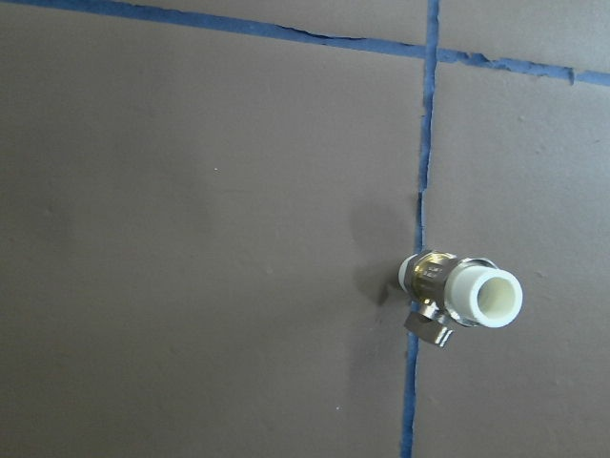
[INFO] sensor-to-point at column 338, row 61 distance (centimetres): 32.3
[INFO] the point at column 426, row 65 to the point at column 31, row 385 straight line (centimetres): 35.7
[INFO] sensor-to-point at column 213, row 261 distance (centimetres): 31.0
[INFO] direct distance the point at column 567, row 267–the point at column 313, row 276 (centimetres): 21.7
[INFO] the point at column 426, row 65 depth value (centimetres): 33.7
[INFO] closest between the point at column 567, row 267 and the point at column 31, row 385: point at column 31, row 385
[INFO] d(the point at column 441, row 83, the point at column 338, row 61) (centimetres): 8.2
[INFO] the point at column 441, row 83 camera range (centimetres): 34.0
